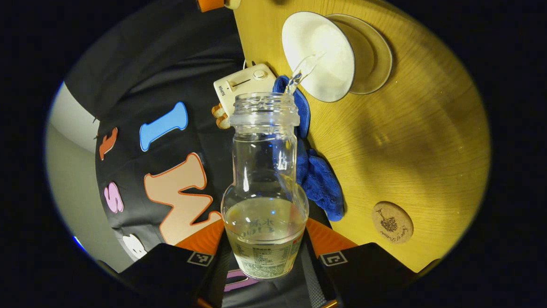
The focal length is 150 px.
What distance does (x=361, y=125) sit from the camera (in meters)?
0.168

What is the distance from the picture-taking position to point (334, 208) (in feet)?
0.969

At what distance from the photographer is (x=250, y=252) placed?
0.073m

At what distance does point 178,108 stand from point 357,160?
2.326ft

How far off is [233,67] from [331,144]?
0.676 meters

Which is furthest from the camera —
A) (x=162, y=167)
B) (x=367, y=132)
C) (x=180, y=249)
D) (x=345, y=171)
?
(x=162, y=167)

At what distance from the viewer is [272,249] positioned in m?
0.071

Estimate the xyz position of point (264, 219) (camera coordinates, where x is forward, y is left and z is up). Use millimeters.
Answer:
(77, 5, -42)

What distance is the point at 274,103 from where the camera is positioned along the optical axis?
0.076 meters

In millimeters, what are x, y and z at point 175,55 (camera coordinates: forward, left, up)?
(520, 537, 630)

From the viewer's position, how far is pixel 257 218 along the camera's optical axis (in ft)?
0.252

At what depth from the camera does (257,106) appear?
0.075 m

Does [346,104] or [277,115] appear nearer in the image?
[277,115]

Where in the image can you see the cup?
(317, 56)

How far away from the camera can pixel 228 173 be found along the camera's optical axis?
485mm

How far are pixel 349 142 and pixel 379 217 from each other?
158mm

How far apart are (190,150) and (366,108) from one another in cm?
55.3

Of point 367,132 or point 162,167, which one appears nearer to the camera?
point 367,132
